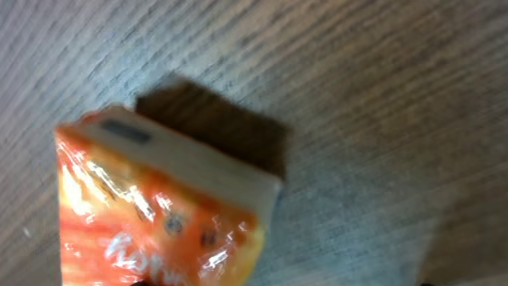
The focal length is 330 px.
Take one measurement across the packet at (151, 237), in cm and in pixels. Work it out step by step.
Physical span: about 5.2 cm
Edges: (59, 198), (247, 279)
Span in pixels = sqrt((247 - 59)^2 + (279 - 198)^2) = 205 px
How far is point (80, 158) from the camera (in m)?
0.072
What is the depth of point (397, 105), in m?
0.076
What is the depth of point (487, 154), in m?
0.076
